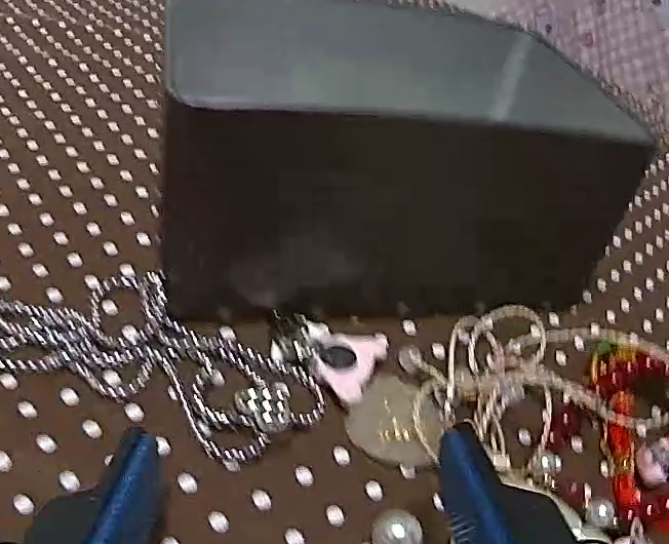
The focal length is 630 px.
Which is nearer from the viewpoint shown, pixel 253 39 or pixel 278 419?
pixel 278 419

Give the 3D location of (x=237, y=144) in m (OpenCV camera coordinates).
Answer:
(-0.021, -0.028, 0.136)

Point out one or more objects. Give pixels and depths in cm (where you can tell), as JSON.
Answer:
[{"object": "pearl earring", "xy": [398, 536], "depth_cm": 12.7}, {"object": "red bead bracelet", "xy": [654, 424]}, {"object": "pink charm", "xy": [343, 357], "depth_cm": 16.3}, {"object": "pale cord necklace", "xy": [501, 352]}, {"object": "silver chain", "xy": [131, 352]}, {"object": "grey box", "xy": [379, 199], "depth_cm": 15.6}]

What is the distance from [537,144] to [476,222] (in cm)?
2.7

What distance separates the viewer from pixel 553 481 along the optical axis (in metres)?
0.152

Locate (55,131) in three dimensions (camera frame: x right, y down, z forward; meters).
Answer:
(-0.109, -0.056, 0.229)

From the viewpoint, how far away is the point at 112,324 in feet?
0.531

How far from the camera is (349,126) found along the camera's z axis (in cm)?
13.9

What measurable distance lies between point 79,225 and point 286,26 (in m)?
0.098

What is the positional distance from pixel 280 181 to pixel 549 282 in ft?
0.323

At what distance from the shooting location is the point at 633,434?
0.169m

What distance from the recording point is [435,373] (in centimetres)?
16.3

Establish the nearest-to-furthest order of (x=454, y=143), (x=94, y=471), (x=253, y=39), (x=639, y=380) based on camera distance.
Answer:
(x=94, y=471) < (x=454, y=143) < (x=639, y=380) < (x=253, y=39)

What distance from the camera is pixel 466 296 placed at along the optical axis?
0.189 meters

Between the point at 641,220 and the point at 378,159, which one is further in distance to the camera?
the point at 641,220

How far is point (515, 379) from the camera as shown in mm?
173

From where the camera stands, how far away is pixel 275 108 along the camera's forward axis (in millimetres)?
132

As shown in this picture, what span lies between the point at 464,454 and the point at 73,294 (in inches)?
4.60
